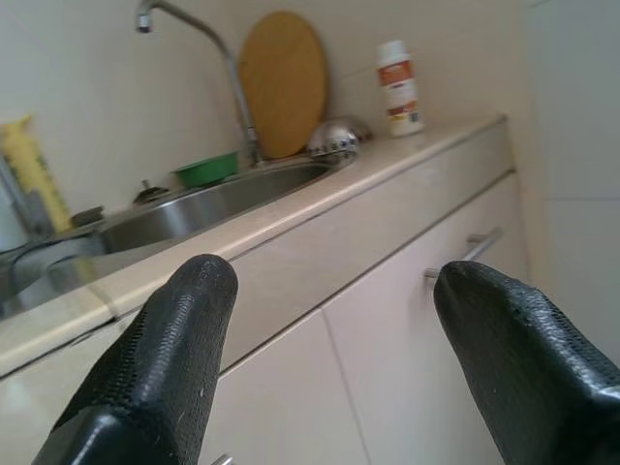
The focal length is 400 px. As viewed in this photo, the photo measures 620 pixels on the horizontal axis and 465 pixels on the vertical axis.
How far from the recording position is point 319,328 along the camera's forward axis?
325 mm

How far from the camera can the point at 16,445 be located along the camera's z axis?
19.4 cm

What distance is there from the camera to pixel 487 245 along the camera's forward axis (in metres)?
0.48

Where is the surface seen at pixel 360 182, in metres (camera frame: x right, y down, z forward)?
(0.045, -0.044, 0.345)

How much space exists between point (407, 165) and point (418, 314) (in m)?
0.15

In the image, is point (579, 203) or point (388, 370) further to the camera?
point (579, 203)

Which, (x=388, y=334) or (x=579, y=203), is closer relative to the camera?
(x=388, y=334)

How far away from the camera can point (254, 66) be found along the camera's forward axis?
0.87m

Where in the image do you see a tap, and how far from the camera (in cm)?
(232,69), 83.3 cm

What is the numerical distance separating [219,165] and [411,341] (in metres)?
0.53

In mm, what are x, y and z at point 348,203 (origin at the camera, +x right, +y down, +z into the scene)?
(33, -24, 334)

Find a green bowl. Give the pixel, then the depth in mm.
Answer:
(204,169), 767 mm

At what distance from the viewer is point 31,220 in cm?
58.2

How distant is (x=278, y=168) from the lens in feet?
2.48

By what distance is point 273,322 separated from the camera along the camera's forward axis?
0.962 feet

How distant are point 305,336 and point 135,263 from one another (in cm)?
14.2

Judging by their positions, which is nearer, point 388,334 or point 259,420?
point 259,420

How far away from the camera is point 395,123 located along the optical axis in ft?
2.00

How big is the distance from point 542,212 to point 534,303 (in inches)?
23.06

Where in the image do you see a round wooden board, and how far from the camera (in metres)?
[286,81], 0.817 metres
